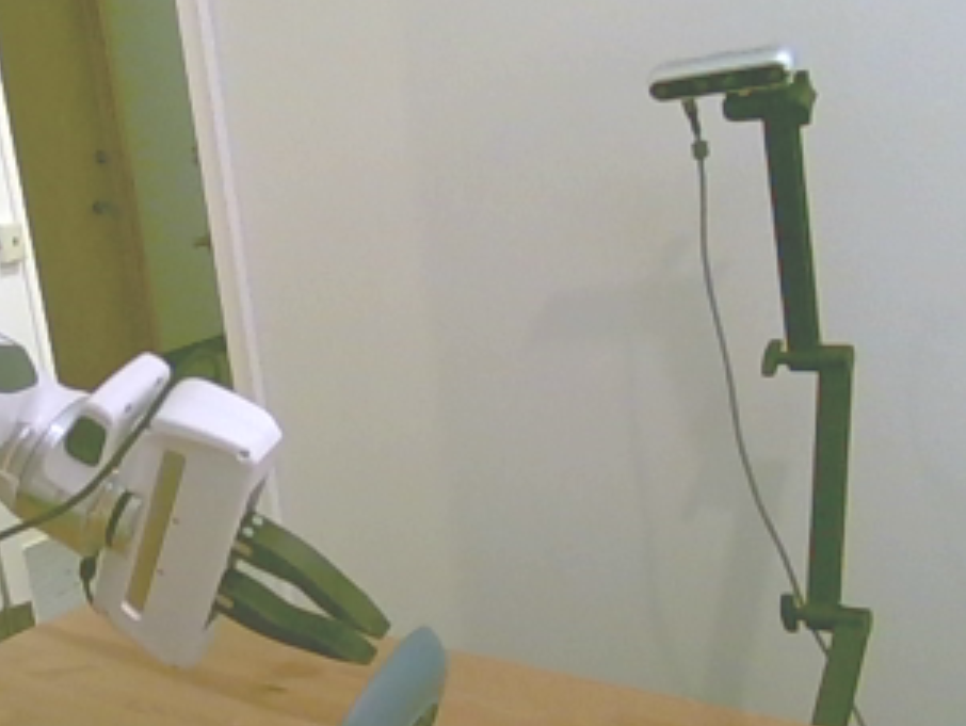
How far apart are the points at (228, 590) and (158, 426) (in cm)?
12.0
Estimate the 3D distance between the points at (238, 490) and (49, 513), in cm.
12.0
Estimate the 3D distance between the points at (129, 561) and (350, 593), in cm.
14.0
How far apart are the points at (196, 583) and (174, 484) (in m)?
0.069
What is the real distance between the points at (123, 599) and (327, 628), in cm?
14.0
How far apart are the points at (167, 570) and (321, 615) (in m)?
0.099
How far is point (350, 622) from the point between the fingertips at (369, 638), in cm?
2.2
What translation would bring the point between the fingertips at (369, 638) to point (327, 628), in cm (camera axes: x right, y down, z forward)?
-2.4, -0.5, 0.2
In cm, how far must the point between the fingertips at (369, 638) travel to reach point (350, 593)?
2.9
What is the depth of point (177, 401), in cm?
68.8
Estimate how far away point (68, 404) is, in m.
0.741
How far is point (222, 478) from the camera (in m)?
0.691
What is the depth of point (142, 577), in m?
0.768
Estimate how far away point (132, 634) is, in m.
0.796
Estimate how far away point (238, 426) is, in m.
0.679
